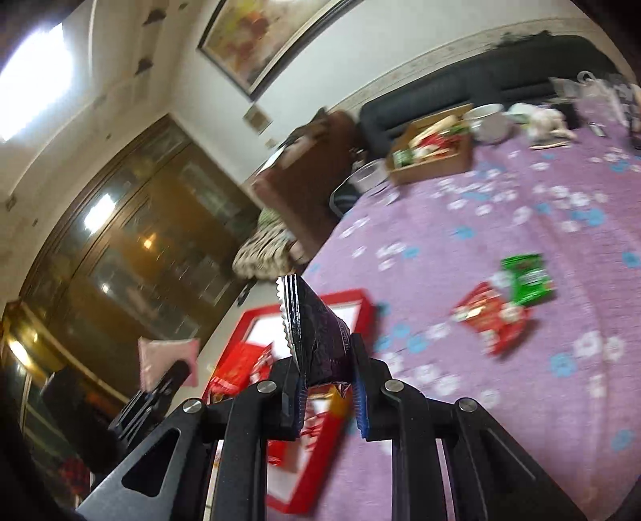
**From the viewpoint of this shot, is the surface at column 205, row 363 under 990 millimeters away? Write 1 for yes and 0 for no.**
0

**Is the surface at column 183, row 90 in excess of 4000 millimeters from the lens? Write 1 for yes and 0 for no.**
0

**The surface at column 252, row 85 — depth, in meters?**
approx. 1.738 meters

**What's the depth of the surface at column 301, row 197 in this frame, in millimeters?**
approx. 1392 millimeters

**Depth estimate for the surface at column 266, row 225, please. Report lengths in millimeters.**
approx. 2755 millimeters

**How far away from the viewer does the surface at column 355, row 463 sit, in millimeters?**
approx. 173 millimeters

